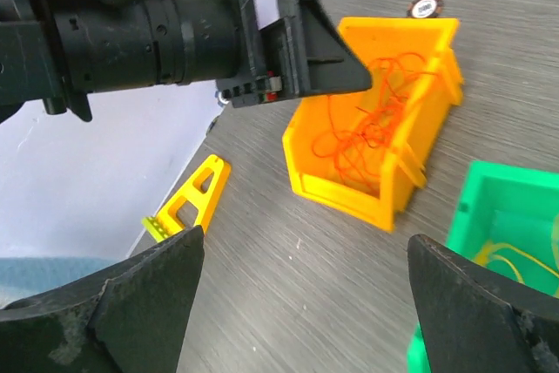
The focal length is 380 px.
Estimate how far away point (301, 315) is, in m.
0.380
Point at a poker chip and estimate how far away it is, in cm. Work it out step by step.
Pixel: (425, 8)
Edges: (409, 7), (443, 5)
Span in the image = sqrt((443 - 409)^2 + (7 - 5)^2) = 34 px
Real span ≈ 3.8 cm
Depth = focal length * real span / span in the image = 380 * 3.8 / 34 = 42.5 cm
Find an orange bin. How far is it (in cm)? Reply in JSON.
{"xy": [353, 172], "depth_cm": 39.7}
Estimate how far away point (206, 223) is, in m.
0.488
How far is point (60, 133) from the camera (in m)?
0.484
